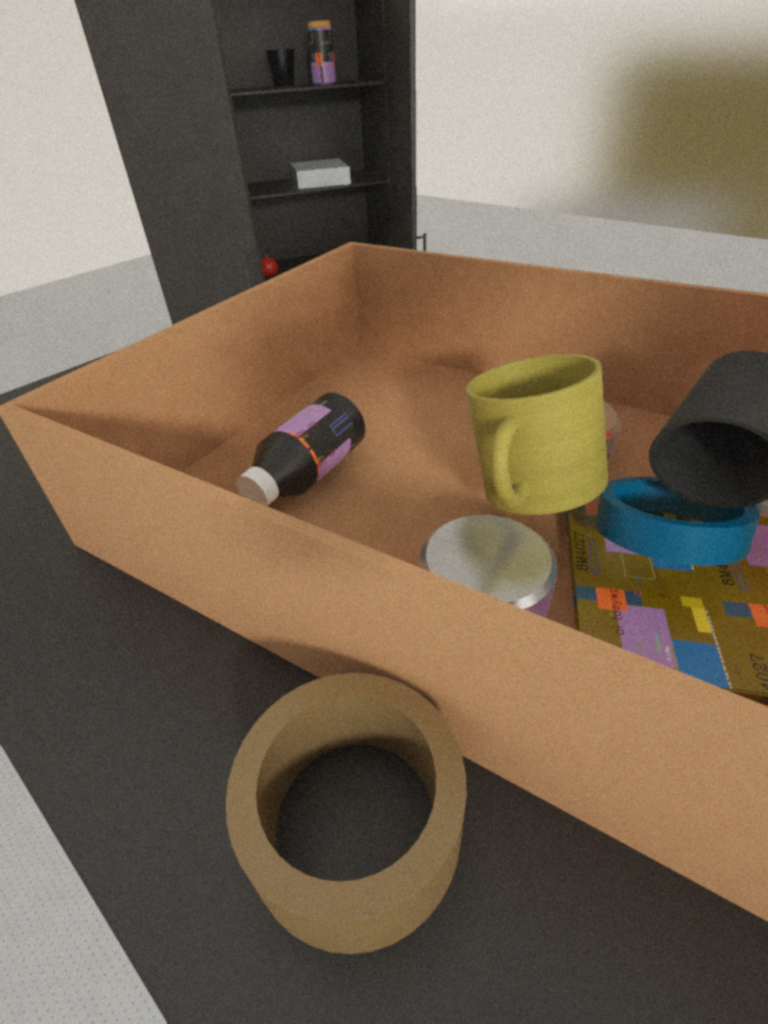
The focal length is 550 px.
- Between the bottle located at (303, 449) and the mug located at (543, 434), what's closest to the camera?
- The mug
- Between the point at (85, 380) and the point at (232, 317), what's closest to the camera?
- The point at (85, 380)
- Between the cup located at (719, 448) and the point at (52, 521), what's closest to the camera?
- The cup located at (719, 448)
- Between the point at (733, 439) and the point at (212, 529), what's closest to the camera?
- The point at (212, 529)
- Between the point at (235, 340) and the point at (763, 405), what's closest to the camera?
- The point at (763, 405)
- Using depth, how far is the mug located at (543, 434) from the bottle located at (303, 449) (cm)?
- 18.2 centimetres
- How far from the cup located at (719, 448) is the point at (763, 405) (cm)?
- 6.3 centimetres
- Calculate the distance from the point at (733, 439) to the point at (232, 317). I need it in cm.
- 40.2 centimetres
